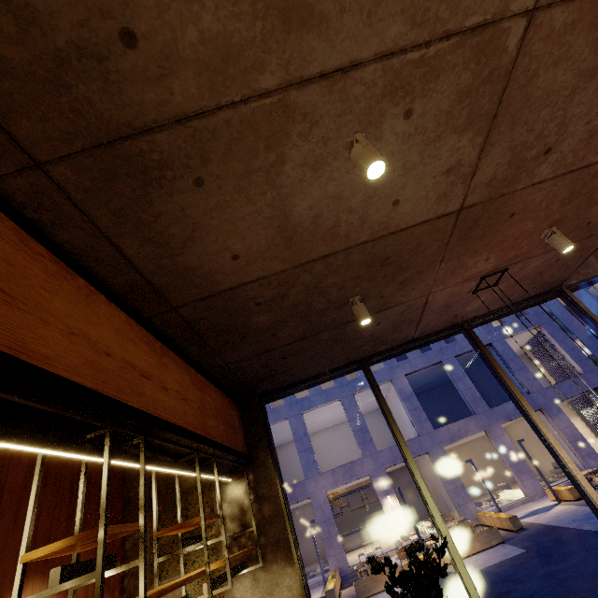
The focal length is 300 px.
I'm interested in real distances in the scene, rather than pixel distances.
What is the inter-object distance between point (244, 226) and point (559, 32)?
2447mm

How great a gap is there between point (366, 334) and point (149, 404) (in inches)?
125

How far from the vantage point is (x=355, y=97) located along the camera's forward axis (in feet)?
6.12

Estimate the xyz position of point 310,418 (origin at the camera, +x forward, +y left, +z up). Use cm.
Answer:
(2338, -91, -931)

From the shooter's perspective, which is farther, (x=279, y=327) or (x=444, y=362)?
(x=444, y=362)

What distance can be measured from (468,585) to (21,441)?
492cm

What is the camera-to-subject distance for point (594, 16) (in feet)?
6.30

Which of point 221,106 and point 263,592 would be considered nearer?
point 221,106

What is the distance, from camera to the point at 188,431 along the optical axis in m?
2.95

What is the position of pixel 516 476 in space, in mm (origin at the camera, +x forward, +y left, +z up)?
(17688, -12851, -10530)

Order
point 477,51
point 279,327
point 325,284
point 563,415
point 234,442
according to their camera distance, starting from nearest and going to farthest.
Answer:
1. point 477,51
2. point 325,284
3. point 279,327
4. point 234,442
5. point 563,415

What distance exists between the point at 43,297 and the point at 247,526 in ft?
13.7

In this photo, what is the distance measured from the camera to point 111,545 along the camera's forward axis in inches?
165

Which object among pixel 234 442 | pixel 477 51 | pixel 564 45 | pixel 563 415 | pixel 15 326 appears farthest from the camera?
pixel 563 415

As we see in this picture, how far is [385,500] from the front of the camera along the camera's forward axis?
18.0 m

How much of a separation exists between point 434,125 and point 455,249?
177 centimetres

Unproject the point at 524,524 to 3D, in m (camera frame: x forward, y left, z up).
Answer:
(13.15, -9.92, -9.92)

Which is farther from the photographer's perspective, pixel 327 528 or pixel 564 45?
pixel 327 528

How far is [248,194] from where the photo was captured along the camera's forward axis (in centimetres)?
217

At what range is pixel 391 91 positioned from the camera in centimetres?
190

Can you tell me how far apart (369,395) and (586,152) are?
2259 centimetres

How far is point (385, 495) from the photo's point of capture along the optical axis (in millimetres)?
18109

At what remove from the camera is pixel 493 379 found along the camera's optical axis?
77.3ft
